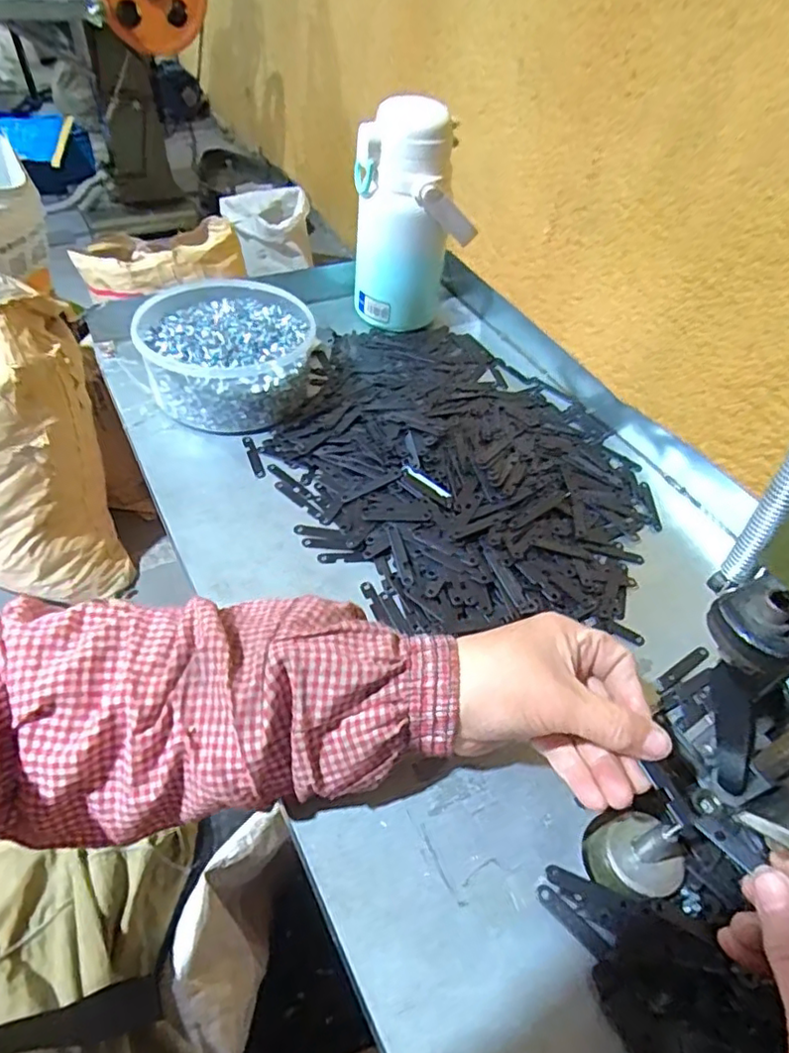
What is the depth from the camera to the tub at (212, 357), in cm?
55.0
